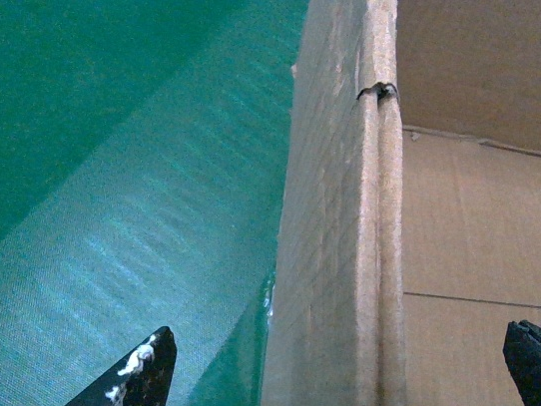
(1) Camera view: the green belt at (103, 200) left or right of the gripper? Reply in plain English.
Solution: The green belt at (103, 200)? left.
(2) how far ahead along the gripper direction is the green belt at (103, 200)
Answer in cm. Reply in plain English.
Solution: The green belt at (103, 200) is 17.7 centimeters ahead.
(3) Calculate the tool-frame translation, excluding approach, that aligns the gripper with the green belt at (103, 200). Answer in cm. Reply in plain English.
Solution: You'd move 14.8 centimeters to the left and 3.9 centimeters down.
